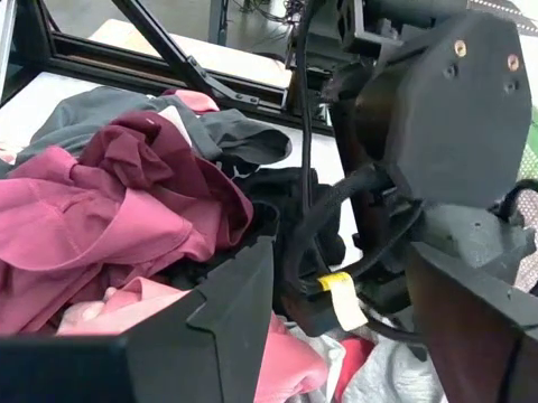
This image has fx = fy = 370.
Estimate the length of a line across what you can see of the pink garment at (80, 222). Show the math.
Actual span ≈ 10.8 cm
Edges: (50, 148), (107, 288)
Span in pixels = √((107 - 50)² + (288 - 148)²) = 151 px
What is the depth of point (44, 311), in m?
0.228
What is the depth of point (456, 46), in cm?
13.3
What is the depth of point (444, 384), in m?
0.084
